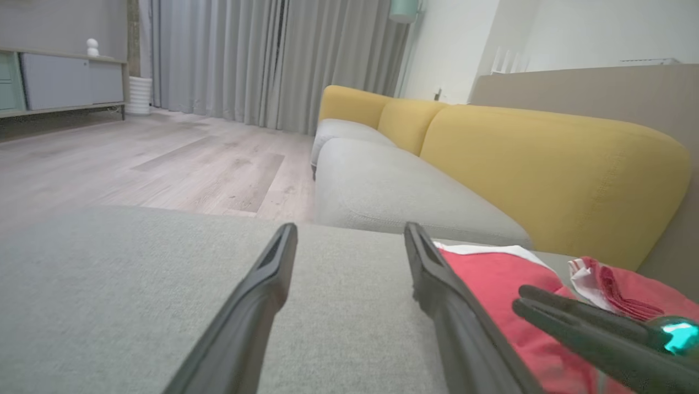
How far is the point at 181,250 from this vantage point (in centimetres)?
30.0

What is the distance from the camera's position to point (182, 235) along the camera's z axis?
0.332 meters

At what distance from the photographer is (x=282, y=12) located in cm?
313.3

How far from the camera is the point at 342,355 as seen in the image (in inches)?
8.22

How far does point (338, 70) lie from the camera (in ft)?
11.202

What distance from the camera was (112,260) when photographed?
265 mm

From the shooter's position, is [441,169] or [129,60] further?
[129,60]

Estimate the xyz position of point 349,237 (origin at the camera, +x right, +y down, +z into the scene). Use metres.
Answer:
(0.000, 0.062, 0.415)

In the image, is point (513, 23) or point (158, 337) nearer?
point (158, 337)

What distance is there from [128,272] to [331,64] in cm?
356.5

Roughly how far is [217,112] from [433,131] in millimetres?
2874

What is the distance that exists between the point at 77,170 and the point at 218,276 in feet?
5.064

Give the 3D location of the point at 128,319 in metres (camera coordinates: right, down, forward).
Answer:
(-0.175, 0.097, 0.202)

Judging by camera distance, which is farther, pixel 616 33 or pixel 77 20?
pixel 77 20

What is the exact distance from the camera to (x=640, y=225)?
66.1cm

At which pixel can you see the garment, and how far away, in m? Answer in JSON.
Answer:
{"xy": [491, 274], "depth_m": 0.247}

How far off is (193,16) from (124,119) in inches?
59.85

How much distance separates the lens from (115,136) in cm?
186.9
